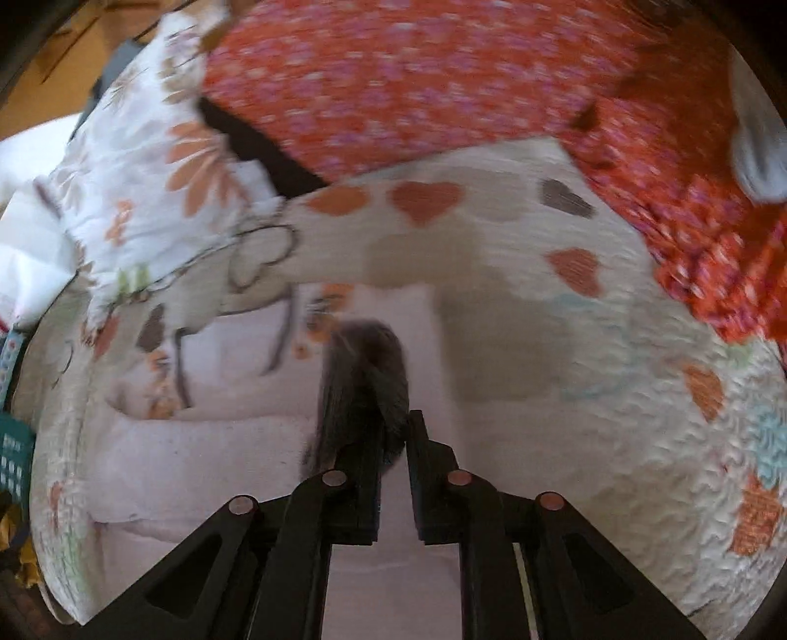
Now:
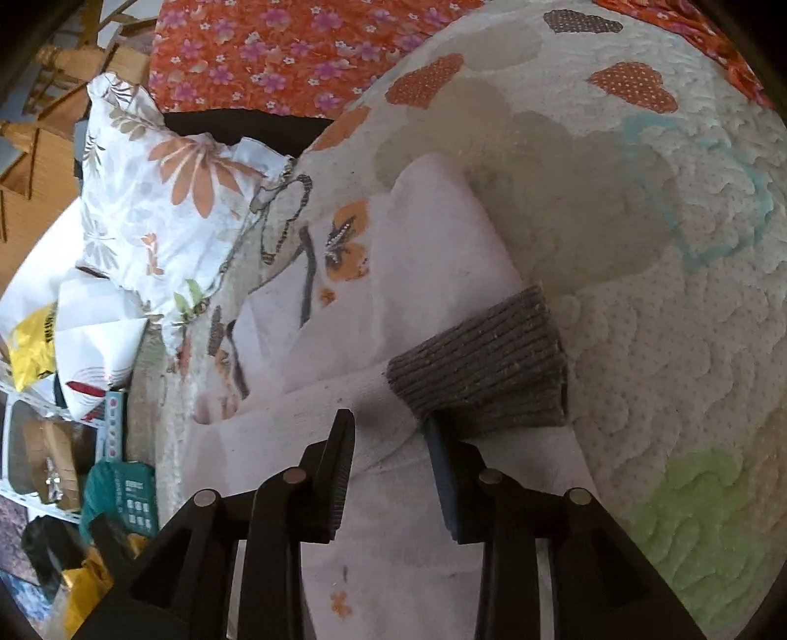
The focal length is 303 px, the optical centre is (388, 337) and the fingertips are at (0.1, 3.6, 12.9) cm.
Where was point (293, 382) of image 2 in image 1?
[253, 412]
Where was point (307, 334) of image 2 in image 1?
[275, 376]
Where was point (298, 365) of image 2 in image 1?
[261, 399]
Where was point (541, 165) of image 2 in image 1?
[488, 311]
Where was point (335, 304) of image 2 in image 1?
[310, 361]
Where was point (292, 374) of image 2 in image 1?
[253, 405]
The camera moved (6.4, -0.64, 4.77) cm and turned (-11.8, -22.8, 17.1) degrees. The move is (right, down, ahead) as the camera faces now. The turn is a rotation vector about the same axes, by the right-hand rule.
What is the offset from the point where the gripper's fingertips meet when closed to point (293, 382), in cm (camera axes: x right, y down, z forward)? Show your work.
Same point in image 1: (253, 412)
Lens distortion: small
Corrected for the turn = (253, 412) rotated by (11.8, 22.8, -17.1) degrees = (398, 360)
Shift in x = 398 - 293 = 105 px
Pixels from centre = 398 - 388 = 10 px
Depth = (focal length * move right - pixels from centre * move ahead) / shift = (303 * 6.4 - 10 * 4.77) / 105 = (1939.2 - 47.7) / 105 = 1891.5 / 105 = 18.0 cm
Right of the camera ~ -5.9 cm
Down from the camera ~ 2.8 cm
From the fingertips = (right, down, depth) - fingertips = (-5.9, 2.8, 18.0) - (0.1, 3.6, 12.9) = (-6.0, -0.8, 5.1) cm
Between the fingers? no
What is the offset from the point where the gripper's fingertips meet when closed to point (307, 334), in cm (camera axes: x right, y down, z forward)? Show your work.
Same point in image 1: (275, 376)
Lens distortion: small
Corrected for the turn = (275, 376) rotated by (11.8, 22.8, -17.1) degrees = (406, 325)
Shift in x = 406 - 307 = 99 px
Pixels from centre = 406 - 388 = 18 px
Depth = (focal length * move right - pixels from centre * move ahead) / shift = (303 * 6.4 - 18 * 4.77) / 99 = (1939.2 - 85.86) / 99 = 1853.34 / 99 = 18.7 cm
Right of the camera ~ -5.2 cm
Down from the camera ~ -0.2 cm
From the fingertips = (right, down, depth) - fingertips = (-5.2, -0.2, 18.7) - (0.1, 3.6, 12.9) = (-5.3, -3.8, 5.8) cm
Between the fingers? no
